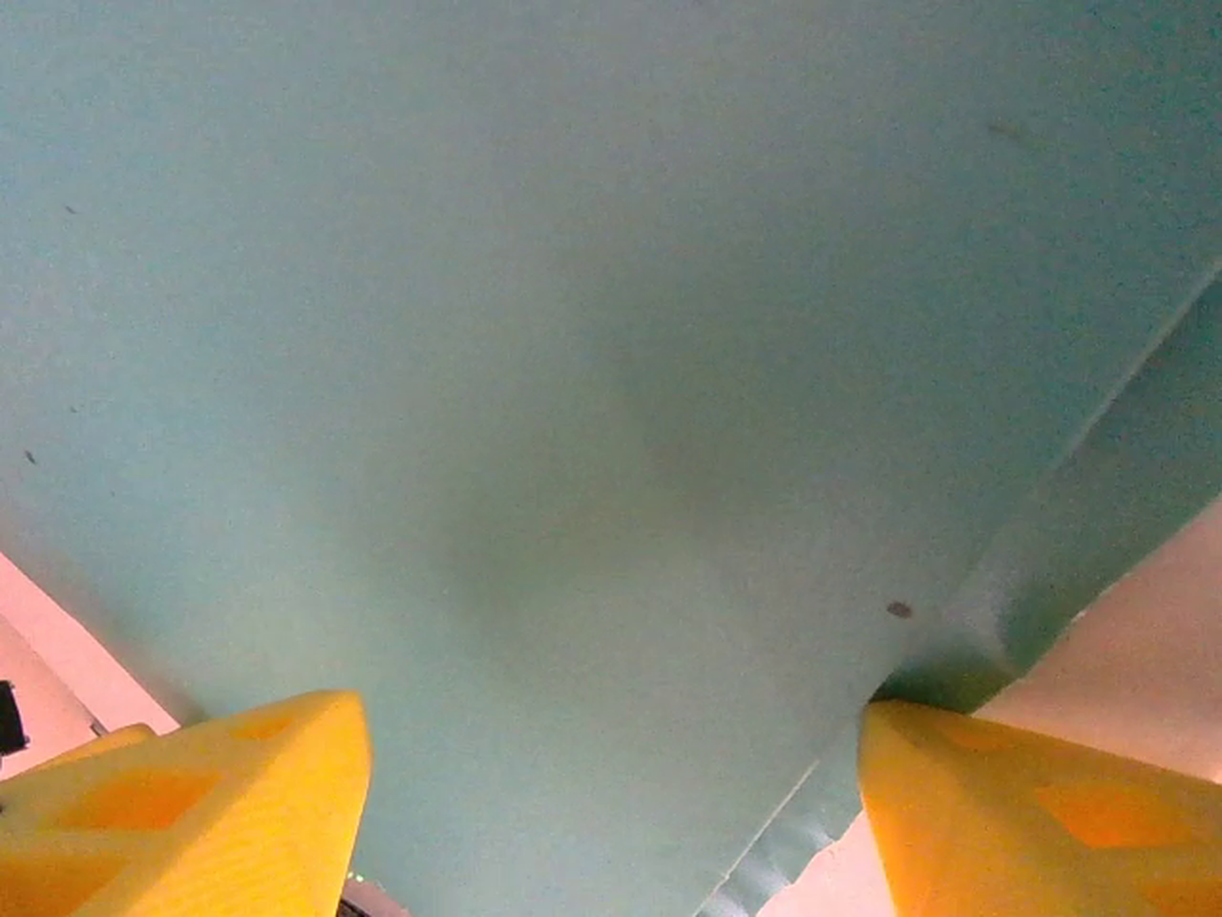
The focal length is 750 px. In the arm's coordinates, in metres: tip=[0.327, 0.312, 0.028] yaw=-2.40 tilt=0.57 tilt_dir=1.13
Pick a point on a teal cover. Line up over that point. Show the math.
Teal cover: at (573, 344)
Going straight down, the gripper lands at: (669, 650)
Gap right in the image: about -0.015 m
Gap up in the image: about 0.043 m
Image right, in the arm's axes = (cos(yaw), sin(yaw)) = (cos(-2.40), sin(-2.40)) = (-0.737, -0.675)
Image up, in the arm's axes = (-sin(yaw), cos(yaw)) = (0.675, -0.737)
Move = gap right * image right + gap up * image up = -0.015 * (-0.737, -0.675) + 0.043 * (0.675, -0.737) = (0.040, -0.022) m
New position = tip + move = (0.327, 0.312) + (0.040, -0.022) = (0.367, 0.290) m
Distance to move = sqrt(0.040^2 + (-0.022)^2) = 0.046 m
Already lined up (within 0.02 m)? 0.046 >= 0.02, so no
